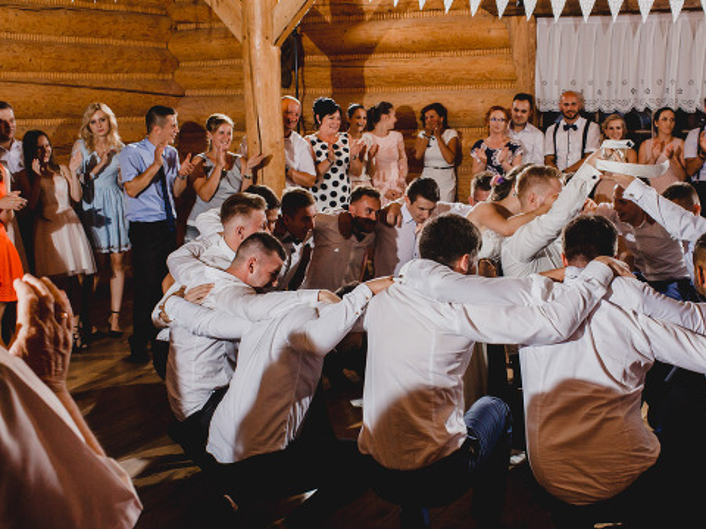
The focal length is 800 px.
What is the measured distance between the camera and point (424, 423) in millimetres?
2497

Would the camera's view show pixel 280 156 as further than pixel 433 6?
No

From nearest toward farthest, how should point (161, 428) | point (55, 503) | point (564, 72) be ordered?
1. point (55, 503)
2. point (161, 428)
3. point (564, 72)

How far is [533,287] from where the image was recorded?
2.43m

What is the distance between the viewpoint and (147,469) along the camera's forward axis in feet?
11.9

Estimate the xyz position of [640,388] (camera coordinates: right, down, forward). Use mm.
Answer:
(869, 376, 2380)

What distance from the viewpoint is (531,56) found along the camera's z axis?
727cm

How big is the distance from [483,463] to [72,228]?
4013 millimetres

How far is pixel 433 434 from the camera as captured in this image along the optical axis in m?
2.50

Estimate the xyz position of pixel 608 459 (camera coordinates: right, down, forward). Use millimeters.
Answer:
(739, 565, 2290)

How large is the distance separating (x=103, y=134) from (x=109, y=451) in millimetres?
2741

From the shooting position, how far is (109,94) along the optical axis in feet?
25.8

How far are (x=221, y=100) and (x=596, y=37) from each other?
3.85 meters

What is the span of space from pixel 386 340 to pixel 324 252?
6.37ft

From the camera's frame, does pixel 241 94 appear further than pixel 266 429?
Yes

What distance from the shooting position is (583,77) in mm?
7150

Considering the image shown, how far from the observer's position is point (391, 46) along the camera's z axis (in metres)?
7.83

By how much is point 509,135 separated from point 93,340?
3729mm

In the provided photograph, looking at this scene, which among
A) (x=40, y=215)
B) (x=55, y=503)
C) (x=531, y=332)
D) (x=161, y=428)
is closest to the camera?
(x=55, y=503)

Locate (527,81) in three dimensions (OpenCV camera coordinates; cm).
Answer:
(161, -170, 732)

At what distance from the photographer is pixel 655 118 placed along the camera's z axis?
267 inches

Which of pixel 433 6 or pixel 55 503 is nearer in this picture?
pixel 55 503

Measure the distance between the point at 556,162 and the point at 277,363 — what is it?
15.9 ft
